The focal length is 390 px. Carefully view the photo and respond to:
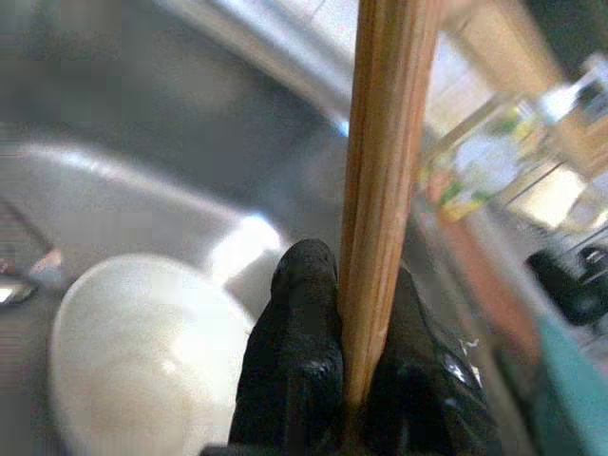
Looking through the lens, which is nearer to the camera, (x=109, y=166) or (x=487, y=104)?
(x=109, y=166)

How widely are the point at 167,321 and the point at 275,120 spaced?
0.176m

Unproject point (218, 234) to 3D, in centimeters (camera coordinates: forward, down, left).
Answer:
(36.4, 0.2, 8.3)

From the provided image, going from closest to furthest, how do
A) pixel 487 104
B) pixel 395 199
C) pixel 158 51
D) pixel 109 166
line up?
pixel 395 199
pixel 158 51
pixel 109 166
pixel 487 104

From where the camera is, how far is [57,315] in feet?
0.681

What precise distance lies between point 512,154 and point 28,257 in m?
0.396

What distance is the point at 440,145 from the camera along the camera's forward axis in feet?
1.293

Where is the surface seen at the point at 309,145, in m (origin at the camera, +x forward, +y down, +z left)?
(0.337, -0.076, -0.002)

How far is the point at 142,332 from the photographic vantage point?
0.854 feet

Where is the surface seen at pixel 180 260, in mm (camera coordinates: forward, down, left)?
(319, 24, 106)

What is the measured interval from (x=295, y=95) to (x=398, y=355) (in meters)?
0.275

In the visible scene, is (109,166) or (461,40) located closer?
(109,166)

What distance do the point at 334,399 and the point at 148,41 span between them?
0.851ft

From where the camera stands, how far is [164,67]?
0.258m

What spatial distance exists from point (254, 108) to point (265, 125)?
18 mm

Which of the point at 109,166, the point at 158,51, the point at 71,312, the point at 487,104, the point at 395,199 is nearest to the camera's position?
the point at 395,199

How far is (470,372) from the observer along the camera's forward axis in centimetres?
6.1

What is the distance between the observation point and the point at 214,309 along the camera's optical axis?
30.0 cm

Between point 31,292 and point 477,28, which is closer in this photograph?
point 31,292

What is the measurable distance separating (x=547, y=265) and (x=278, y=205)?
29.0cm

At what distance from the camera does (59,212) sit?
0.266m

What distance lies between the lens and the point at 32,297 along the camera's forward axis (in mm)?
224

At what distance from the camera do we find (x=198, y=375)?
273 millimetres
